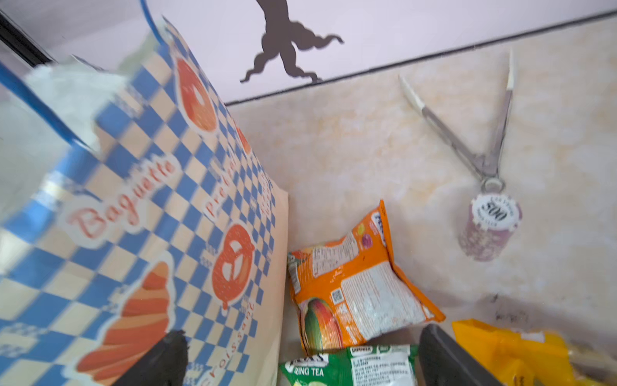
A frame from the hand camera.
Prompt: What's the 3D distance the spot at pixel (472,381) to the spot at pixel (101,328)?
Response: 14.5 cm

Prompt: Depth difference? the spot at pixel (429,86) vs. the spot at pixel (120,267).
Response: 32.6 cm

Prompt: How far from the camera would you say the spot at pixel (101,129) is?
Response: 11.1 cm

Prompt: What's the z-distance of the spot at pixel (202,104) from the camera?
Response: 16.8 cm

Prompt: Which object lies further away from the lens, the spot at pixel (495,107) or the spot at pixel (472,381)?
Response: the spot at pixel (495,107)

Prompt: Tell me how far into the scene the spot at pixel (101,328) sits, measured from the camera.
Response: 11.6 cm

